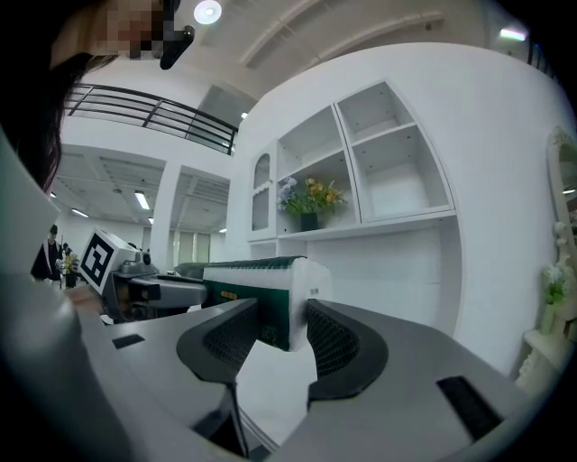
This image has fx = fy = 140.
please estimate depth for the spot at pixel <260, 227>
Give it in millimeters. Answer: ~800 millimeters
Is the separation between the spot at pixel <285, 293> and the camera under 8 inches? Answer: Yes
